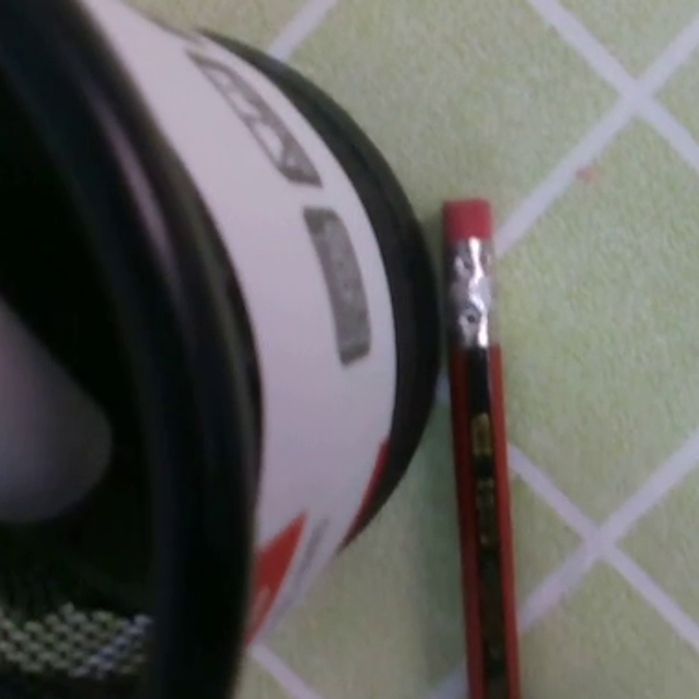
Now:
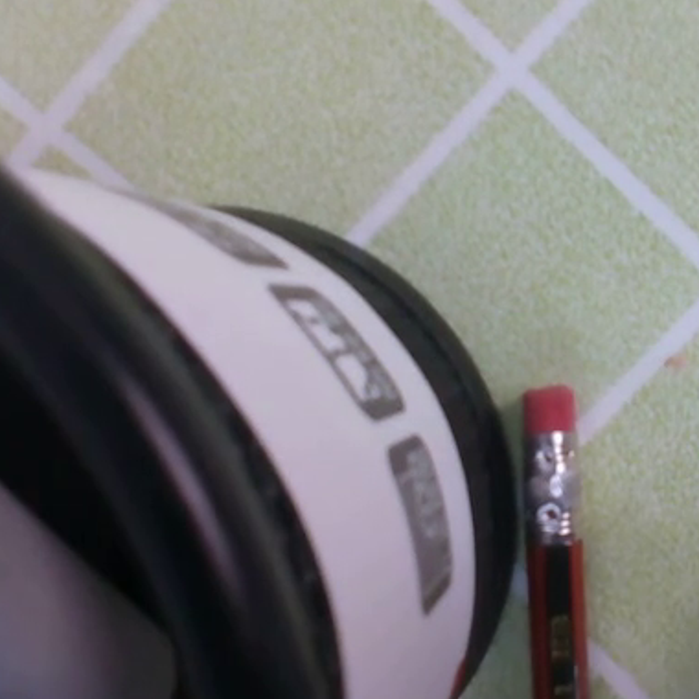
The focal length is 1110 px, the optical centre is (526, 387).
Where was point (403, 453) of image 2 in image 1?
[320, 220]
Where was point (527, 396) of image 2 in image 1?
[445, 206]
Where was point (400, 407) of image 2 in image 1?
[316, 182]
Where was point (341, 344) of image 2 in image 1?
[257, 114]
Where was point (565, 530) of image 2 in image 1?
[483, 333]
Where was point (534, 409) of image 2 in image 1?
[452, 218]
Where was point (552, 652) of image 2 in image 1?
[474, 450]
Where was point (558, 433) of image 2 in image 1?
[475, 239]
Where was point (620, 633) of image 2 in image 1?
[536, 434]
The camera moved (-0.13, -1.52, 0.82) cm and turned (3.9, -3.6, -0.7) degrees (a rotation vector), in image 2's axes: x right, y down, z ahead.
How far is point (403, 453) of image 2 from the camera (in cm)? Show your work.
In image 1: (320, 220)
Lens distortion: small
Corrected for the turn = (320, 220) rotated by (-3.9, 3.6, 0.7) degrees = (394, 296)
Parallax in y = 296 - 453 = -157 px
Pixels from centre = 296 - 387 = -91 px
Depth = (focal length * move down - pixels from centre * move ahead) / parallax = (1110 * (-1.52) - (-91) * 0.82) / (-157) = (-1687.2 - (-74.62)) / (-157) = -1612.58 / (-157) = 10.3 cm
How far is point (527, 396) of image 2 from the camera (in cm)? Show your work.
In image 1: (445, 206)
Lens distortion: small
Corrected for the turn = (445, 206) rotated by (-3.9, 3.6, 0.7) degrees = (517, 283)
Parallax in y = 283 - 396 = -113 px
Pixels from centre = 283 - 387 = -104 px
Depth = (focal length * move down - pixels from centre * move ahead) / parallax = (1110 * (-1.52) - (-104) * 0.82) / (-113) = (-1687.2 - (-85.28)) / (-113) = -1601.92 / (-113) = 14.2 cm
